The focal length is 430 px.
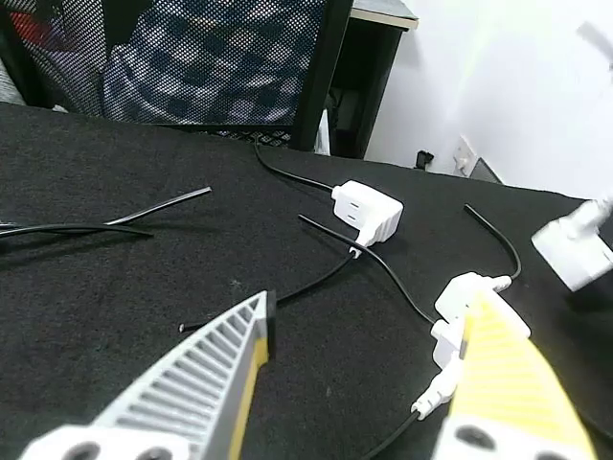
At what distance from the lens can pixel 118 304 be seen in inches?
9.36

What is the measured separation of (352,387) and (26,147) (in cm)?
30.6

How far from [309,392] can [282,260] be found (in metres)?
0.097

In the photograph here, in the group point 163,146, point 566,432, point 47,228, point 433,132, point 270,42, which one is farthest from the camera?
point 433,132

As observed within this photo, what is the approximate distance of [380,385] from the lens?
0.227 m

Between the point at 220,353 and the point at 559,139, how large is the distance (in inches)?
45.99

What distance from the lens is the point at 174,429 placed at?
8.1cm

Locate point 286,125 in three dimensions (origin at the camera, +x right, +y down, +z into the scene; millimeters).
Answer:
(-14, -142, 617)

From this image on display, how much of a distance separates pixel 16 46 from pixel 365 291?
0.538 metres

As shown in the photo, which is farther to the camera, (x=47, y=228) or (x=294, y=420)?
(x=47, y=228)

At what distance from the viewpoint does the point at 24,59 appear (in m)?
0.549

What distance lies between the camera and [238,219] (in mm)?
318

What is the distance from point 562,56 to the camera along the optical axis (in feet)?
3.519

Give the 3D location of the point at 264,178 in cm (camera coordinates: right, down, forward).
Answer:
(-2.7, -4.0, 37.1)

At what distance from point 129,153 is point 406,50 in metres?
1.449

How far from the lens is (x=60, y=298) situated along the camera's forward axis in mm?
234

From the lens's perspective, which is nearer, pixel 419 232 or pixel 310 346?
pixel 310 346

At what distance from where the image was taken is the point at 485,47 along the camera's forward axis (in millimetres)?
1436

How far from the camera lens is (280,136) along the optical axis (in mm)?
623

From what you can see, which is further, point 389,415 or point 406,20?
point 406,20

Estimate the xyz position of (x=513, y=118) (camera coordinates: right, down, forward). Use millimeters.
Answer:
(616, -302, 1240)

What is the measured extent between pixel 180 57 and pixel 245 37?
0.275 feet

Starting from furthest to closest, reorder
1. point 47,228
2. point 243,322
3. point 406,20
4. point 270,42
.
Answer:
point 406,20 → point 270,42 → point 47,228 → point 243,322
